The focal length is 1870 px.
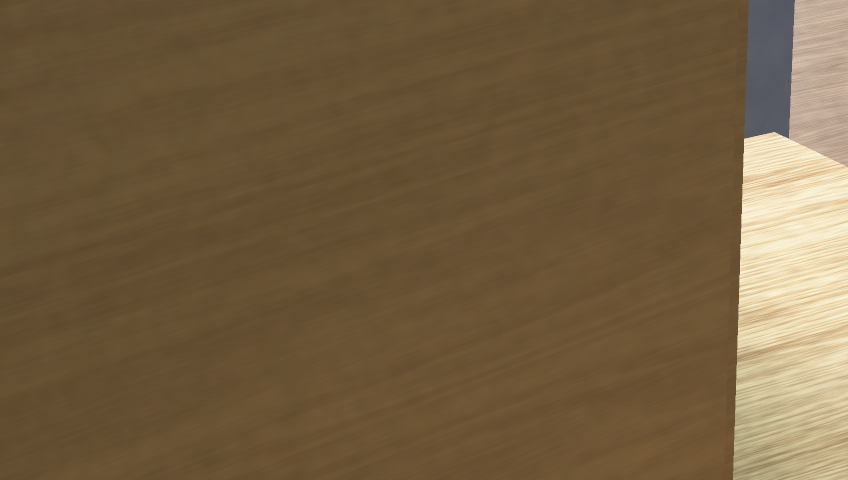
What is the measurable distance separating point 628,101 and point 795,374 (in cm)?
27.8

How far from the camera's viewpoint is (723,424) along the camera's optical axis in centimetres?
53.5

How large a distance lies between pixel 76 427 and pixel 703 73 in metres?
0.190

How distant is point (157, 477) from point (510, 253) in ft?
0.346

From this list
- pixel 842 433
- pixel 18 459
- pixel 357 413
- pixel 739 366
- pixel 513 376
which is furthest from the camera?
pixel 739 366

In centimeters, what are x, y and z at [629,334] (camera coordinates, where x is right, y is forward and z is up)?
(5.5, 49.9, -2.5)

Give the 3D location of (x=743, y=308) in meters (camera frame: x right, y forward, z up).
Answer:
(0.133, 0.776, -0.028)

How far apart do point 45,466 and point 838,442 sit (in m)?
0.358

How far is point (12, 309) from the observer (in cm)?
38.0

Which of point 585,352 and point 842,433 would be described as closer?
point 585,352

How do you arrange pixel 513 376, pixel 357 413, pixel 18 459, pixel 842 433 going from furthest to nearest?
pixel 842 433 > pixel 513 376 > pixel 357 413 > pixel 18 459

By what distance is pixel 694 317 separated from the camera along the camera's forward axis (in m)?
0.513

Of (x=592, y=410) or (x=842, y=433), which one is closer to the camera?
(x=592, y=410)

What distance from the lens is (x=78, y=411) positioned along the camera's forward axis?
1.303 feet

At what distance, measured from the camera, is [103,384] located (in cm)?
39.9

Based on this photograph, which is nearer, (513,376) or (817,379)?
(513,376)

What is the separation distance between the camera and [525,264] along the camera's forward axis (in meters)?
0.467

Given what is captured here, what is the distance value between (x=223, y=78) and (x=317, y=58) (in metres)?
0.024

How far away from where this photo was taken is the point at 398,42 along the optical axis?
421 mm

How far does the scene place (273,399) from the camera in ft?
1.408

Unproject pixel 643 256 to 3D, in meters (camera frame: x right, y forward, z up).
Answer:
(0.058, 0.493, -0.004)

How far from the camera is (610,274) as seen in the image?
0.487 meters
